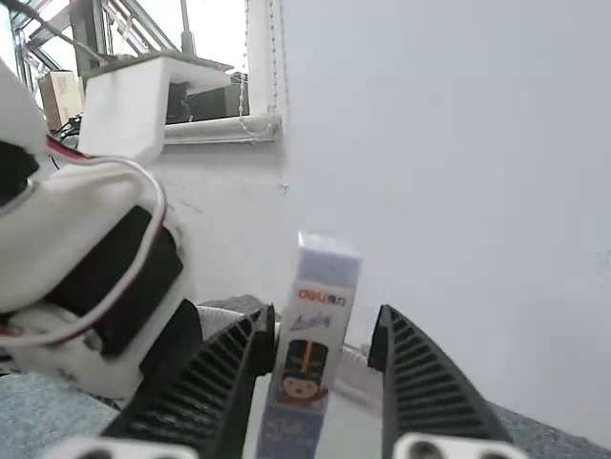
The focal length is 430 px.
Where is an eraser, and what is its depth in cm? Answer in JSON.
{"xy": [320, 335], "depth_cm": 11.5}
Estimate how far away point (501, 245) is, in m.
0.372
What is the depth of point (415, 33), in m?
0.390
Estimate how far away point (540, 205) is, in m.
0.343
